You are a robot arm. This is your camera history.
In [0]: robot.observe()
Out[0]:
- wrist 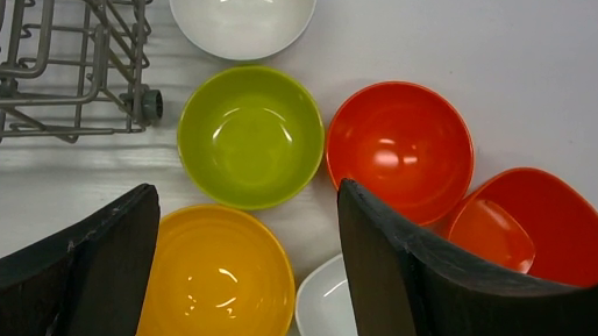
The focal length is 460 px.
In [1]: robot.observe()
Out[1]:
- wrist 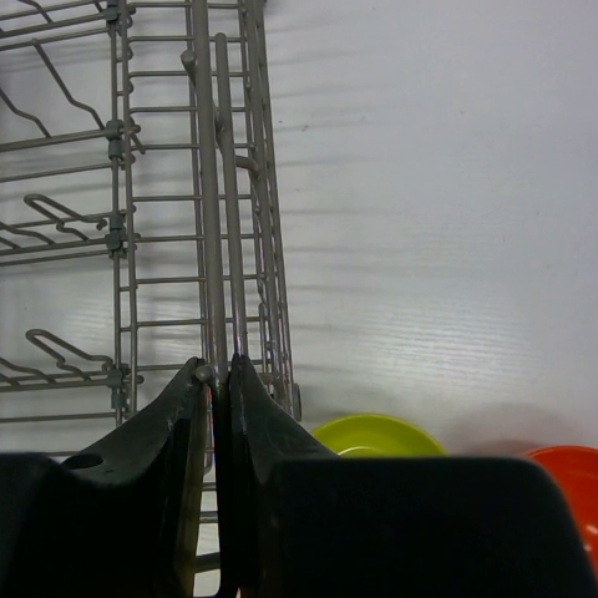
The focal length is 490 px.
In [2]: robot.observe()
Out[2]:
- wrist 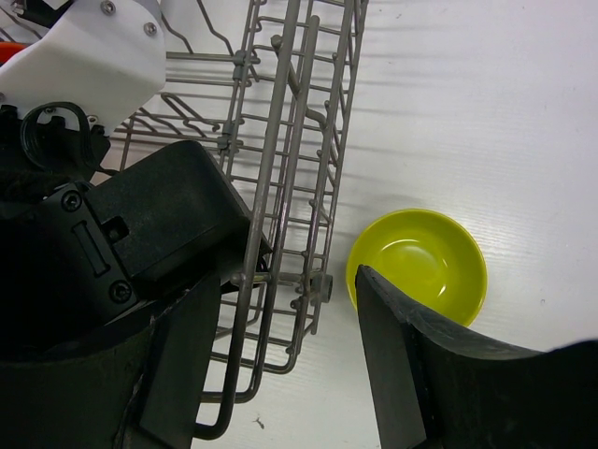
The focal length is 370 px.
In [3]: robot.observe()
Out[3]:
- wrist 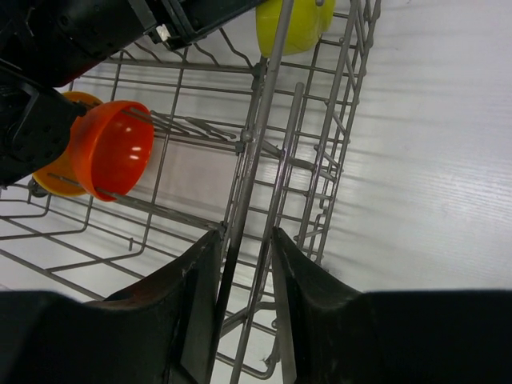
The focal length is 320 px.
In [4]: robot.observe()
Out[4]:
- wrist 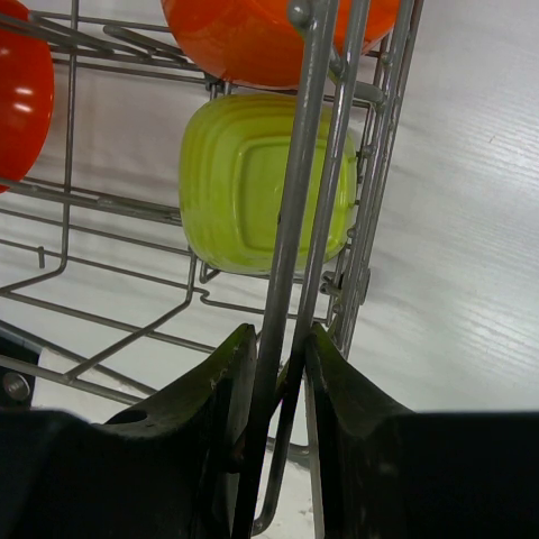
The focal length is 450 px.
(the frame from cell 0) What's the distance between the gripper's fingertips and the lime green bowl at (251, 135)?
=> Looks like 248 millimetres.
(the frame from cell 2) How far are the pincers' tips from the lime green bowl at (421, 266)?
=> About 229 millimetres from the lime green bowl at (421, 266).
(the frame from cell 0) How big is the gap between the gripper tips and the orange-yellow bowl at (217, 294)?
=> It measures 236 millimetres.
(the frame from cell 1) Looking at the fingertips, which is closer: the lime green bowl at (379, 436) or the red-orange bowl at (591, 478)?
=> Closest is the lime green bowl.
